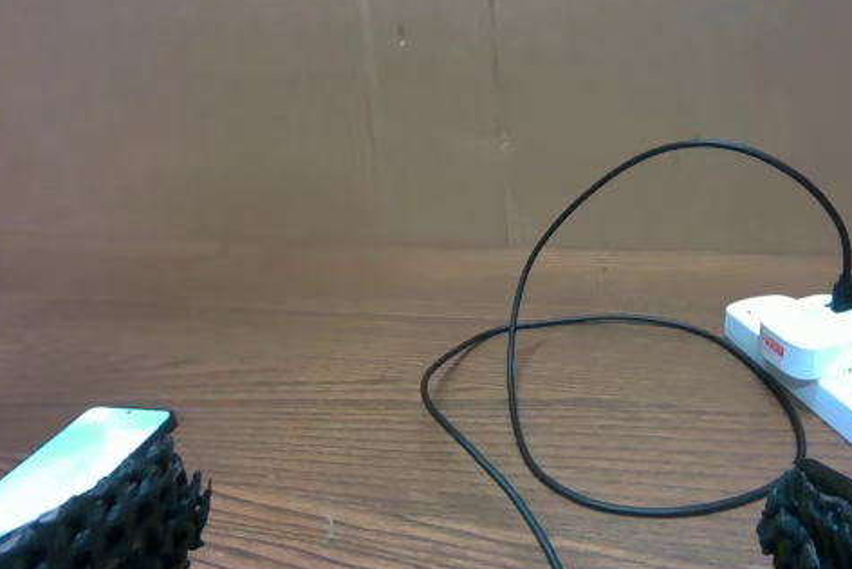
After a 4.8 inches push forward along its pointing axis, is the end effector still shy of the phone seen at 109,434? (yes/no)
yes

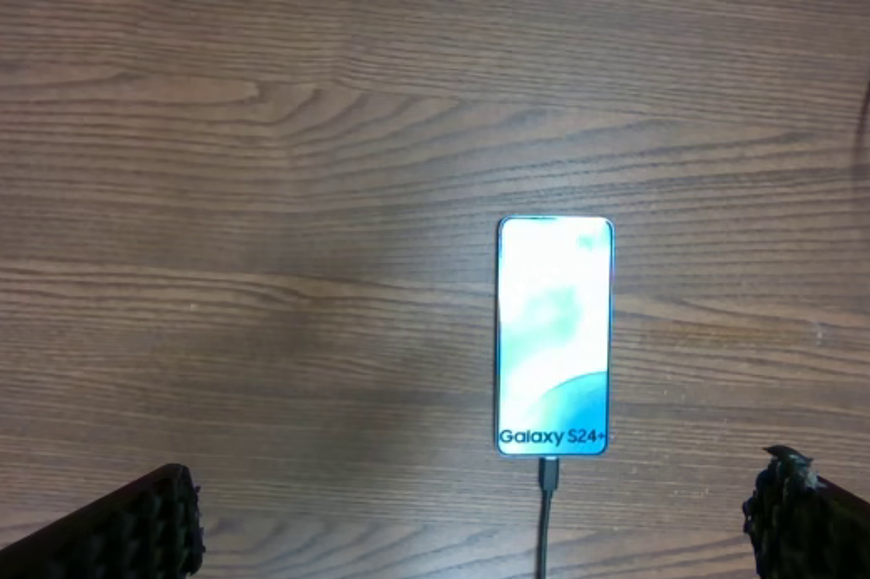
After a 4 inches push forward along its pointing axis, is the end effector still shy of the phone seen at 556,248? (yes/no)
yes

